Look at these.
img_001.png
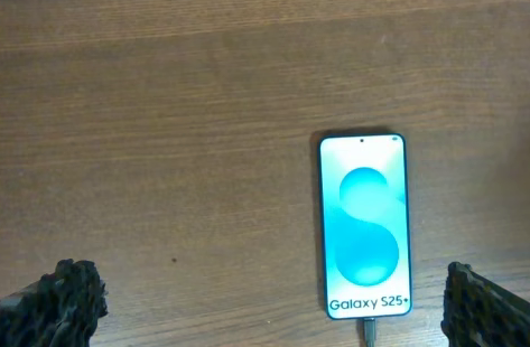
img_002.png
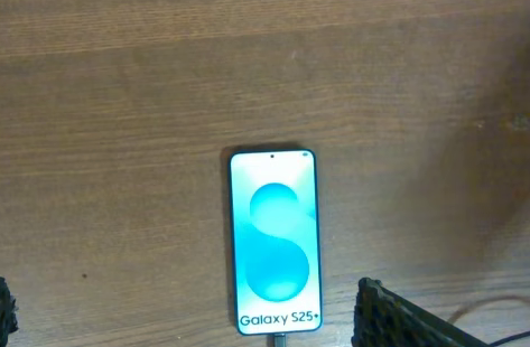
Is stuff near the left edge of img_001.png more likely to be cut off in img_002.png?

Yes

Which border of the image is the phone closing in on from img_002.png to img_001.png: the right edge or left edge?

Right edge

